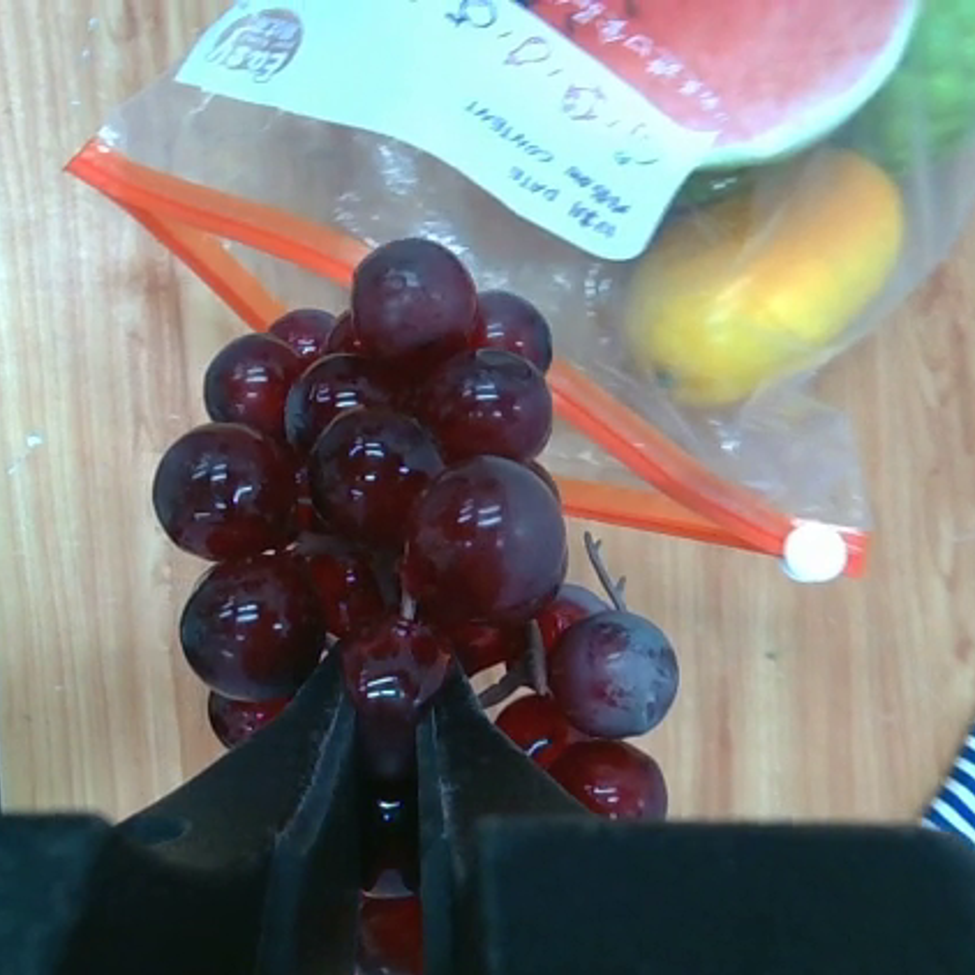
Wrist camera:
In the wrist camera image, does the watermelon slice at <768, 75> need to be moved right or left to be at the green ball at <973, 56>?
A. right
B. left
A.
If the robot picked up the yellow fruit at <747, 287>, would it need to carry it left or right to reach the green ball?
A. left
B. right
B.
For a robot that picked up the white label, which way would it carry it to reach the watermelon slice, left or right in the frame?
A. left
B. right
B.
Is the yellow fruit at <747, 287> slimmer than 30 mm?
A. No
B. Yes
A.
